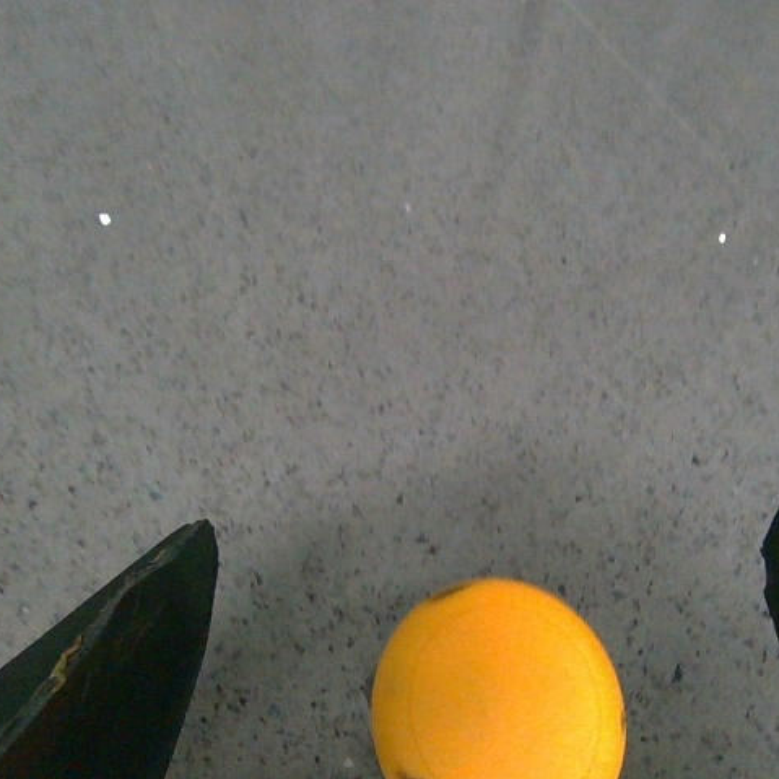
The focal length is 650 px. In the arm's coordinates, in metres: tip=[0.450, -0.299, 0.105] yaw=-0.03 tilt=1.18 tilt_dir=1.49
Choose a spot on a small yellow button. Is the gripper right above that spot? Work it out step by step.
Small yellow button: at (498, 678)
Where the gripper would land: (408, 671)
Offset right in the picture ≈ 0.003 m
Offset up in the picture ≈ -0.021 m
Picture right, in the arm's axes = (cos(yaw), sin(yaw)) = (cos(-0.03), sin(-0.03)) = (1.000, -0.030)
Picture up, in the arm's axes = (-sin(yaw), cos(yaw)) = (0.030, 1.000)
Move = offset right × picture right + offset up × picture up = 0.003 × (1.000, -0.030) + (-0.021) × (0.030, 1.000) = (0.002, -0.021) m
New position = tip + move = (0.450, -0.299) + (0.002, -0.021) = (0.452, -0.320) m
Length of the move = √(0.002² + (-0.021)²) = 0.021 m
Lined up (within 0.02 m)? 0.021 ≥ 0.02, so no
